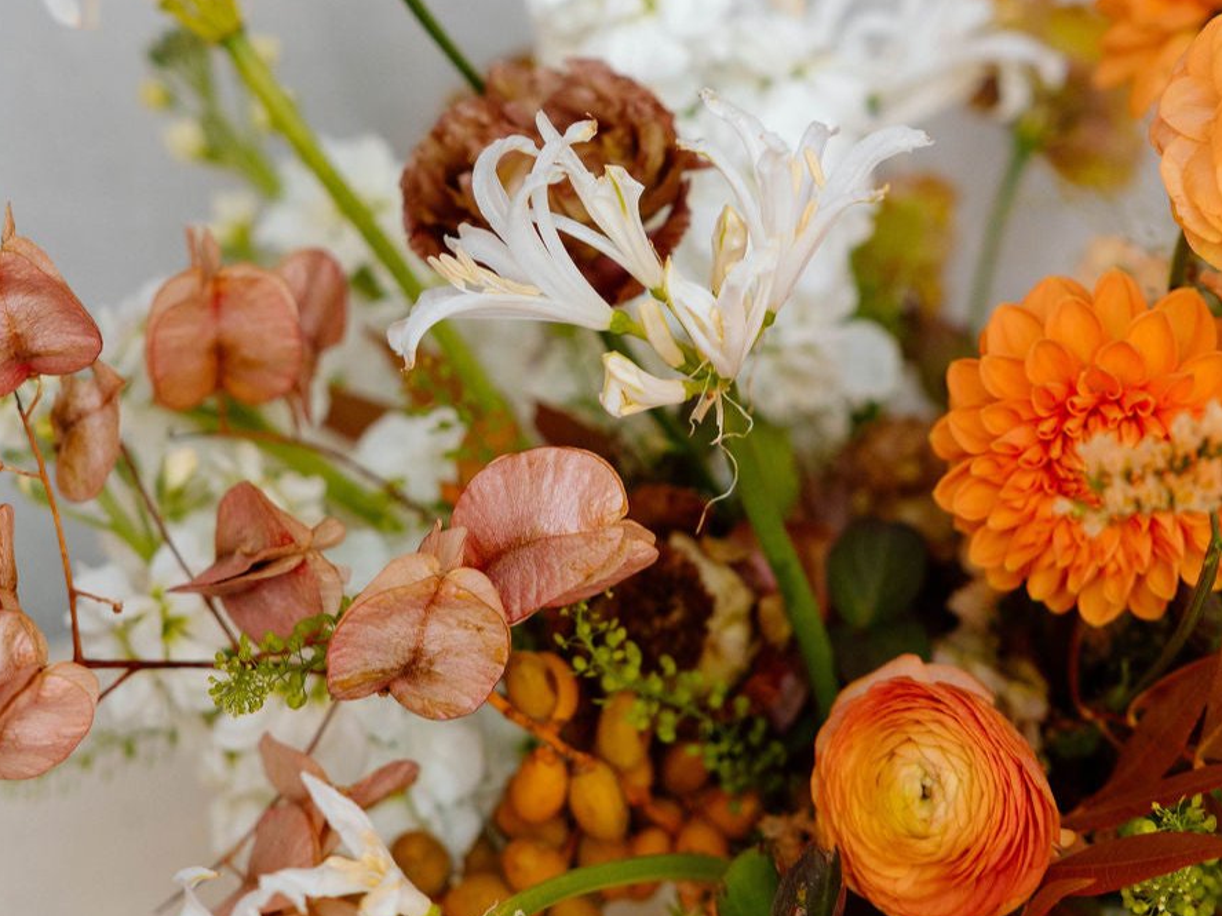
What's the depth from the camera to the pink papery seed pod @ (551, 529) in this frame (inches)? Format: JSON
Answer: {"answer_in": 14.0}
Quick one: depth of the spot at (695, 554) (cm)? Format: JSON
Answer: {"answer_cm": 45.5}
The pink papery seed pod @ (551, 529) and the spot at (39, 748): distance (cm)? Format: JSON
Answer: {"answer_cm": 9.0}
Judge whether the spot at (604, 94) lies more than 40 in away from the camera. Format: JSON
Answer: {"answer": false}
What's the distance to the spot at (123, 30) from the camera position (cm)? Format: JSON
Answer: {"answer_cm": 59.2}
